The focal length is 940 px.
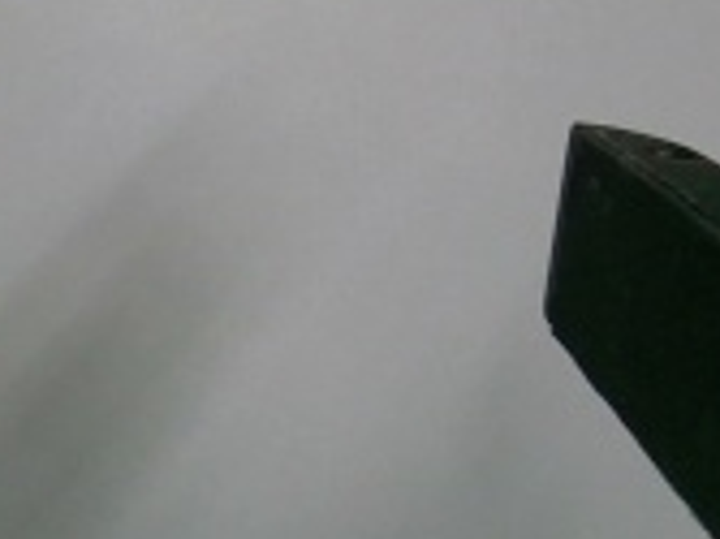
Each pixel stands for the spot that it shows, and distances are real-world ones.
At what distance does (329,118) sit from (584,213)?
8.2 cm

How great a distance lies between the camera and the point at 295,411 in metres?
0.158

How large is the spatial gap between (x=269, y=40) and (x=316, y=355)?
0.204ft

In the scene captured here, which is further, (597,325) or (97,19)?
(97,19)

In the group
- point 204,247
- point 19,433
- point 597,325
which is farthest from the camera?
point 204,247

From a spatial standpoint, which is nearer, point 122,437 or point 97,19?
point 122,437

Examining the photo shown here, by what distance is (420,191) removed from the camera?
181mm

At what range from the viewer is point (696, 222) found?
0.089 metres

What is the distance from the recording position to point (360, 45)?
18.7cm

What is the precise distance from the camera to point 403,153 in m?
0.182

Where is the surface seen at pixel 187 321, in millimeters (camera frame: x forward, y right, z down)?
(155, -29, 9)

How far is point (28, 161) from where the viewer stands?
15.4 centimetres

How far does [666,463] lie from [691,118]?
132mm

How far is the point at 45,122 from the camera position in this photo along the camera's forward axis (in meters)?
0.157

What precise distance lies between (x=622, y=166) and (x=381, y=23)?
0.102 m

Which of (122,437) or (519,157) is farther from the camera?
(519,157)

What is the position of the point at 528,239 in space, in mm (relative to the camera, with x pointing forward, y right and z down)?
(186, 30, -6)

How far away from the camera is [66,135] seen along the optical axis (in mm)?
158

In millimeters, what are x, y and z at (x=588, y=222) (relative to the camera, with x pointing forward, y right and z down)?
(105, 23, -5)

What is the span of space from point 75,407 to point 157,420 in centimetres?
1.3

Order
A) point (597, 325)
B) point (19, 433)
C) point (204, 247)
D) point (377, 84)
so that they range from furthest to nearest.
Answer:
point (377, 84), point (204, 247), point (19, 433), point (597, 325)

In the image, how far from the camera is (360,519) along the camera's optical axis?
15.6 cm
